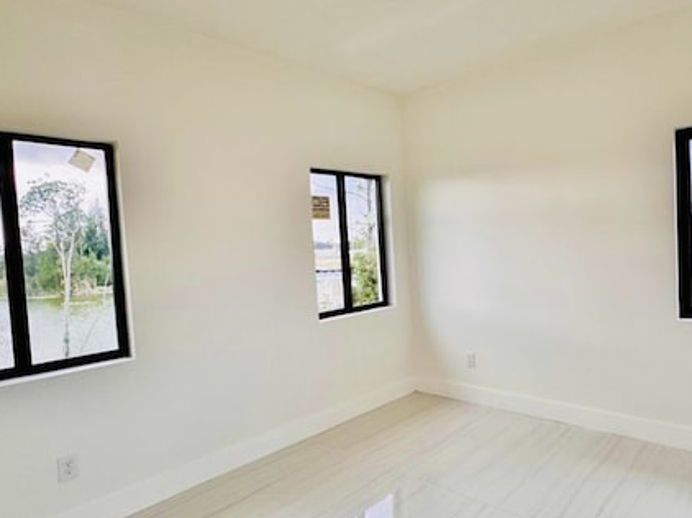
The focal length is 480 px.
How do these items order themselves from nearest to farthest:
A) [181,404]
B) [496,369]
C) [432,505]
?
[432,505] → [181,404] → [496,369]

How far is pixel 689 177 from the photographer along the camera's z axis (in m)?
2.86

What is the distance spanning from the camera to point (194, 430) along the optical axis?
3.08 m

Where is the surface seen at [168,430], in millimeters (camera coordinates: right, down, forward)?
(-1027, 1012, 2970)

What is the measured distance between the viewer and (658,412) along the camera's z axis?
119 inches

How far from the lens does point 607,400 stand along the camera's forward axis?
128 inches

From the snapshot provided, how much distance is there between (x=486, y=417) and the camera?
3736 millimetres

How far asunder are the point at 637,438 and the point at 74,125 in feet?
12.8

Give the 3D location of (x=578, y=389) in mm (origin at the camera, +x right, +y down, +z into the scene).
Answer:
(1729, 969, 3407)

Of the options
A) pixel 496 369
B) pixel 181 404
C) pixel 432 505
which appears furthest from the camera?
pixel 496 369

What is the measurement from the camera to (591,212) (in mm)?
3276

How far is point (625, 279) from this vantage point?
3122 millimetres

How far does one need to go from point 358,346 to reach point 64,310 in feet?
6.96

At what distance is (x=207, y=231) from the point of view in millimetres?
3170

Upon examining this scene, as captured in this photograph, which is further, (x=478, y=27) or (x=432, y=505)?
(x=478, y=27)

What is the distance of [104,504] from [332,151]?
272 cm

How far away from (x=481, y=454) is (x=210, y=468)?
1.74 metres

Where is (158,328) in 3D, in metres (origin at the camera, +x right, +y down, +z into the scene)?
(-1.07, 0.41, 2.95)

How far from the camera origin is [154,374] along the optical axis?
293 centimetres

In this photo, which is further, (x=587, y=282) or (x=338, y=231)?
(x=338, y=231)

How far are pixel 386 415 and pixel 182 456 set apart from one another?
1.62 m

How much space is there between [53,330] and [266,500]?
1.46 meters

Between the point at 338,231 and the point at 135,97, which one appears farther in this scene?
the point at 338,231
